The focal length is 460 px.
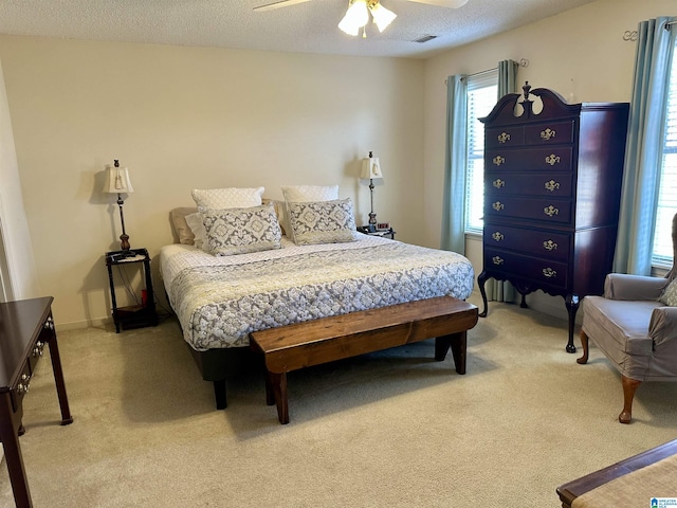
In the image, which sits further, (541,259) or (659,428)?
(541,259)

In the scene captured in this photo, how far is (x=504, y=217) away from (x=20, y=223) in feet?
12.5

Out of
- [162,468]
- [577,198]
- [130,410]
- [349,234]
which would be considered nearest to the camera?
[162,468]

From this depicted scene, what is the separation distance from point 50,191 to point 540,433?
4.04 meters

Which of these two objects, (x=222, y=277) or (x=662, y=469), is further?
(x=222, y=277)

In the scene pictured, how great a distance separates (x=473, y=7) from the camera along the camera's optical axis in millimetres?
3396

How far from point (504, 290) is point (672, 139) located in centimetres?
184

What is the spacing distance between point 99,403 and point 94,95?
2622 mm

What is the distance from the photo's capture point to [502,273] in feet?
12.5

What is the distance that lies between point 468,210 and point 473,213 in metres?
0.07

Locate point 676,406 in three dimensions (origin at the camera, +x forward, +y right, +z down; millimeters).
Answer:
(2484, 1831, 828)

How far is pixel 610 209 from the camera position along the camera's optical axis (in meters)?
3.34

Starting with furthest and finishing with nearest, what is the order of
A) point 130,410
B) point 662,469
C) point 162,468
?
1. point 130,410
2. point 162,468
3. point 662,469

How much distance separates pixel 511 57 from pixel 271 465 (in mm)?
3875

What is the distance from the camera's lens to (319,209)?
401 cm

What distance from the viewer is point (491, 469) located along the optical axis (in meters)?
2.03

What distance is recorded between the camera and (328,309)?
2.78 metres

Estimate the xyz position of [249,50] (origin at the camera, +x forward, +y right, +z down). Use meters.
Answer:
(4.35, -0.85, -1.93)

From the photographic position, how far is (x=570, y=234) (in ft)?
10.5

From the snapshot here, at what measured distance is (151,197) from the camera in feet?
13.8

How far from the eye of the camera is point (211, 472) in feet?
6.79

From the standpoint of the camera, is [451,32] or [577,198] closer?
[577,198]

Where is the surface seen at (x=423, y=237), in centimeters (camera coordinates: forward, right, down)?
(553, 103, -20)
